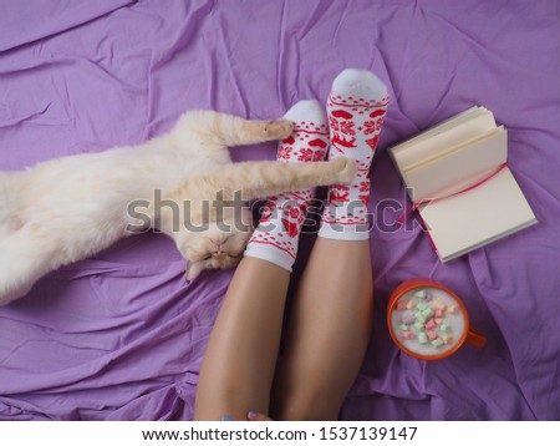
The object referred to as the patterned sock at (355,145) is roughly 236 millimetres long.
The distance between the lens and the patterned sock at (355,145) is 970 millimetres.
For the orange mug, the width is 98 millimetres.
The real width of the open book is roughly 174 millimetres.
